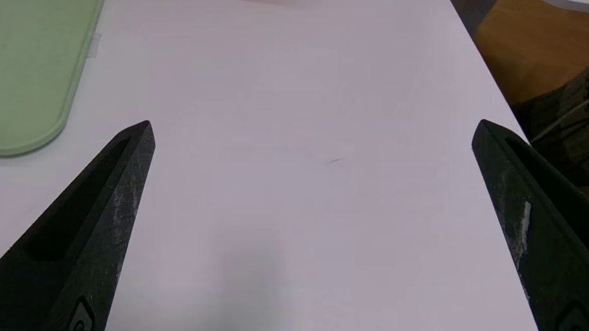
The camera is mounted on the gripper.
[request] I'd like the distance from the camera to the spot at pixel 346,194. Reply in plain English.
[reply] The z-distance from the camera to the spot at pixel 346,194 is 12.3 inches.
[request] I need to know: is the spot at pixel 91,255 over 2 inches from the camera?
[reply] Yes.
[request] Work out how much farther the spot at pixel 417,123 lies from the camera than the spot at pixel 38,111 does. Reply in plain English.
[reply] The spot at pixel 417,123 sits deeper in the scene than the spot at pixel 38,111, by 3.6 inches.
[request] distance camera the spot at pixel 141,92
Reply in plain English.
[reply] From the viewpoint of this photo, the spot at pixel 141,92 is 12.7 inches away.
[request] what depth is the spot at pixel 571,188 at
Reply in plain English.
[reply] The distance between the lens and the spot at pixel 571,188 is 3.5 inches.
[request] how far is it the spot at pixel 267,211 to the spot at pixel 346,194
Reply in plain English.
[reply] The vector from the spot at pixel 267,211 to the spot at pixel 346,194 has a length of 2.5 inches.
